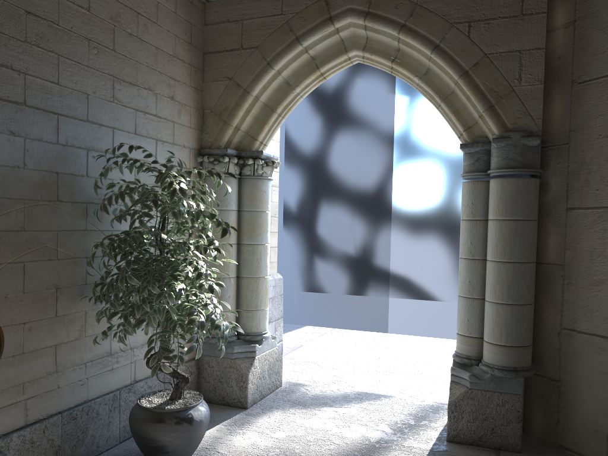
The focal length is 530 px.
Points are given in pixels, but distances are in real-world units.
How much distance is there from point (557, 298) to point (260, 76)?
89.0 inches

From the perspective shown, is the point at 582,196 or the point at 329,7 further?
the point at 329,7

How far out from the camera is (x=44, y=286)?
7.91 feet

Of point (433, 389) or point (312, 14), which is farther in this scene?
point (433, 389)

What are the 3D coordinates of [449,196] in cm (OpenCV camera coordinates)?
(134, -51, 482)

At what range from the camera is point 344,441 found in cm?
301

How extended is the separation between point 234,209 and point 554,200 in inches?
78.7

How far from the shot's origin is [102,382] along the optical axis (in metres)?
2.79

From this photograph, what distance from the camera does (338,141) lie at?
5.18 meters

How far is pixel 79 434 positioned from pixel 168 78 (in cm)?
208

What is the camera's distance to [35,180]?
2.35 m

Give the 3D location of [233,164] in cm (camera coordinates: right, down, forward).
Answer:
(-48, -60, 355)

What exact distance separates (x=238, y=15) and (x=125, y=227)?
162 cm

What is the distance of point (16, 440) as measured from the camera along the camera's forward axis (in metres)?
2.28

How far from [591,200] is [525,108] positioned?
0.61 metres

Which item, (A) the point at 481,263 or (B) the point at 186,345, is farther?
(B) the point at 186,345

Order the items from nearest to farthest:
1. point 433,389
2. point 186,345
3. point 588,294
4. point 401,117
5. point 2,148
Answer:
point 2,148 → point 588,294 → point 186,345 → point 433,389 → point 401,117

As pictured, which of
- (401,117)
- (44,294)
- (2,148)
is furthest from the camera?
(401,117)

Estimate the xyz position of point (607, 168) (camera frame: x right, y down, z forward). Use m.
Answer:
(1.57, -0.43, 2.71)

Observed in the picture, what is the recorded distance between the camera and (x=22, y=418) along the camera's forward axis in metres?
2.33

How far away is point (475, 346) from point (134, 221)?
6.76 feet

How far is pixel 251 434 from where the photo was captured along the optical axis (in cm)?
308

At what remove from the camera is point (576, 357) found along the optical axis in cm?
287
